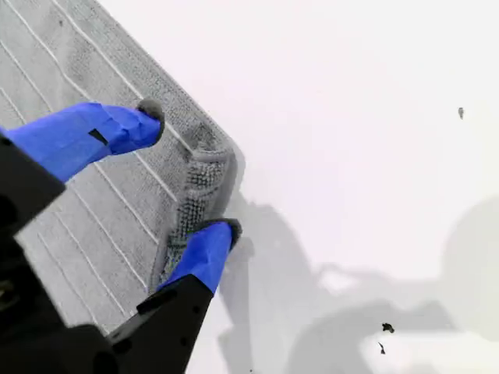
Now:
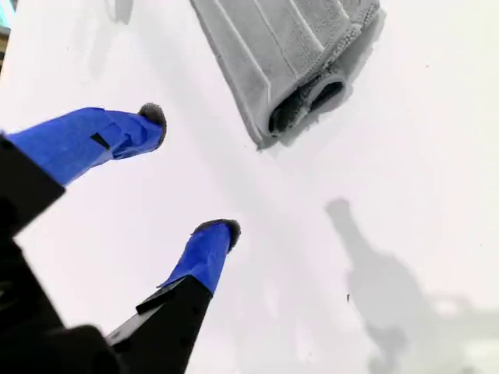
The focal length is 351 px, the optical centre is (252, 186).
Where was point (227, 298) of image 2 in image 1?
out of view
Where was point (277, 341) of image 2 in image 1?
out of view
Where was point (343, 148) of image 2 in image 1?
out of view
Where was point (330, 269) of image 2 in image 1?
out of view
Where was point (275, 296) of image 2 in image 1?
out of view
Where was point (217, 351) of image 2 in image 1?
out of view
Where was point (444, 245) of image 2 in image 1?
out of view
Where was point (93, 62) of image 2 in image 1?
out of view
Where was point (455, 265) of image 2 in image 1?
out of view
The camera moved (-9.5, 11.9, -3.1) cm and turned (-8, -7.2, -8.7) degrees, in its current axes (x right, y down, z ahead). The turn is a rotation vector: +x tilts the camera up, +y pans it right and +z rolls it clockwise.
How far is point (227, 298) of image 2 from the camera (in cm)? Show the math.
Match in image 1: out of view, so can't triangulate
Depth ≈ 30.9 cm
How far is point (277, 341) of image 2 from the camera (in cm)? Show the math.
Match in image 1: out of view, so can't triangulate
Depth ≈ 27.7 cm
